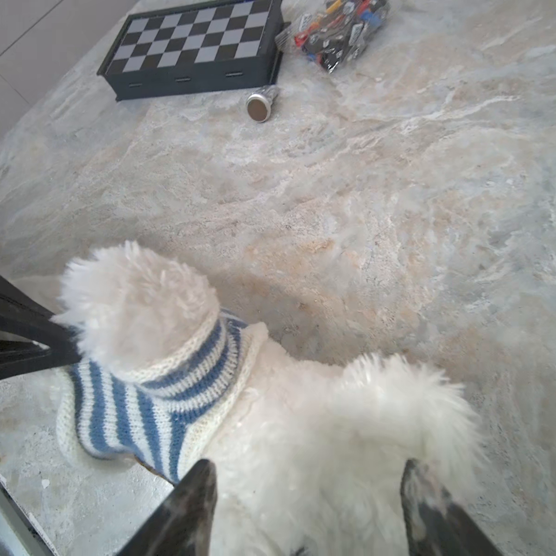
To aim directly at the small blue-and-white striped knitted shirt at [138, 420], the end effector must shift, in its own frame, down.
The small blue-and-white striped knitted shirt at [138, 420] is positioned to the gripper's left.
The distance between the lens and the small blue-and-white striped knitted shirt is 159 mm.
